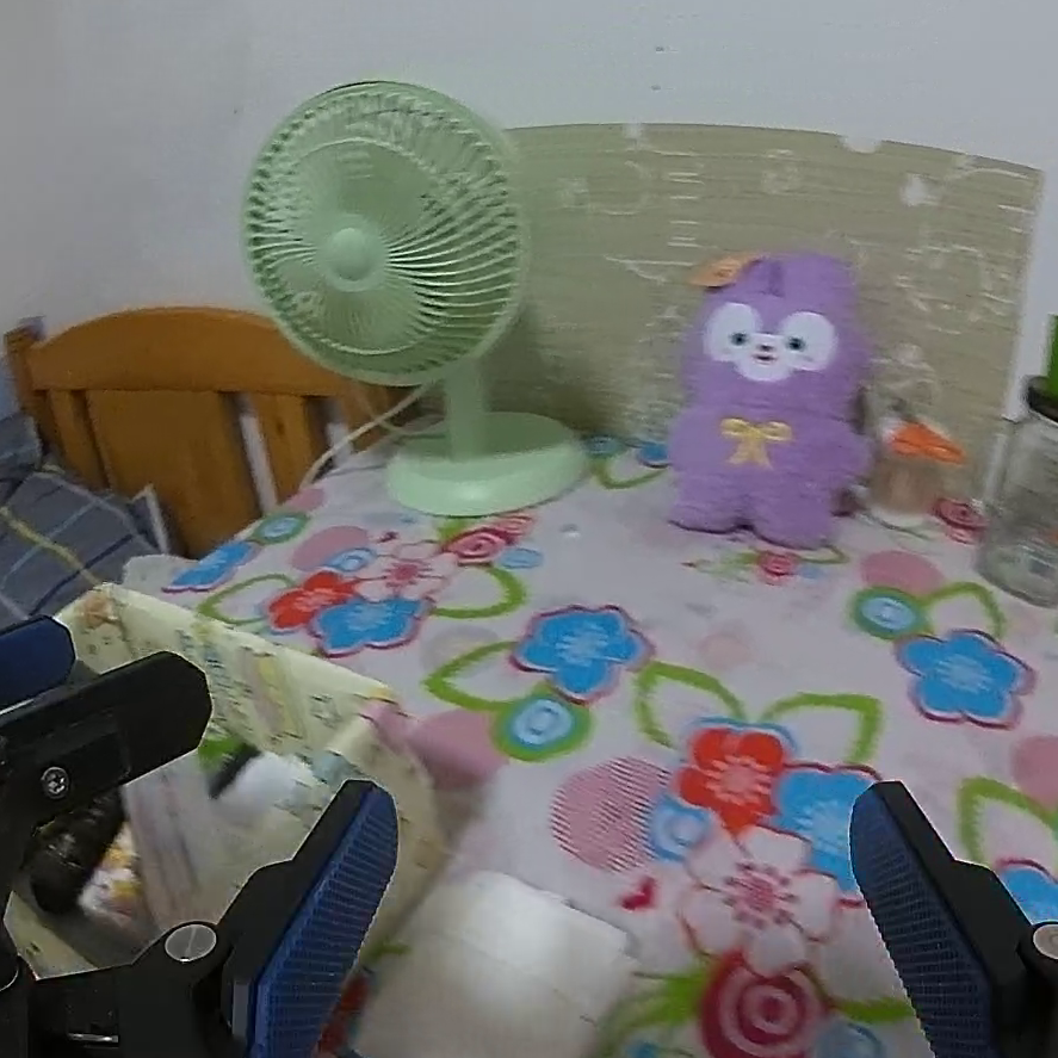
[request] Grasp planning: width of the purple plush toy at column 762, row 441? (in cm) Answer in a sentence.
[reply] Edge to edge, the purple plush toy at column 762, row 441 spans 12.4 centimeters.
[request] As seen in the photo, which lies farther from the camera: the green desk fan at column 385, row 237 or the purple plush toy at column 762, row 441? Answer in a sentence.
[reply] Between the green desk fan at column 385, row 237 and the purple plush toy at column 762, row 441, the one lying at greater depth is the purple plush toy.
